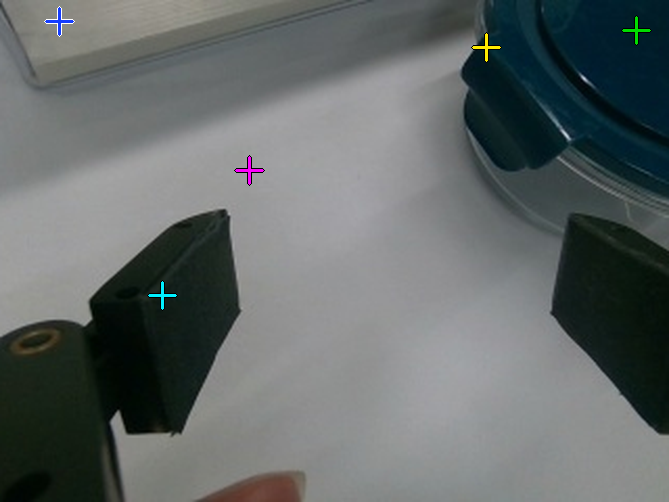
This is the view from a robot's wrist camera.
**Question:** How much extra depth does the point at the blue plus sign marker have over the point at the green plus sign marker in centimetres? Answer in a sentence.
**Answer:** The offset in depth of the point at the blue plus sign marker relative to the point at the green plus sign marker is 4.2 centimetres.

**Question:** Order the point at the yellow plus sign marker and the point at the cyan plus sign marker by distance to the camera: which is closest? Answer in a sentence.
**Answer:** Of the point at the yellow plus sign marker and the point at the cyan plus sign marker, the shallower in depth is the point at the cyan plus sign marker.

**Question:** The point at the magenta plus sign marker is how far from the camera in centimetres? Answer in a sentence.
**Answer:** The point at the magenta plus sign marker appears at a camera distance of 19.9 centimetres.

